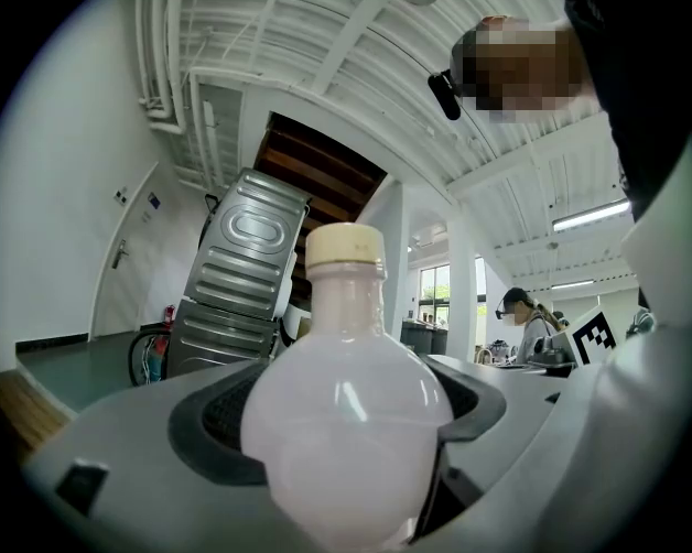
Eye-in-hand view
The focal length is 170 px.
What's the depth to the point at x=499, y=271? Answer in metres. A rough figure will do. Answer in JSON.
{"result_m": 2.7}
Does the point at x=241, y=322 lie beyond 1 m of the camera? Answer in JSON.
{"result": false}
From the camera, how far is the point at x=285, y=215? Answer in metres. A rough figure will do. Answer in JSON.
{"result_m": 0.9}
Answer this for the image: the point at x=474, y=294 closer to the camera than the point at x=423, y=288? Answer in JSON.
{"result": true}
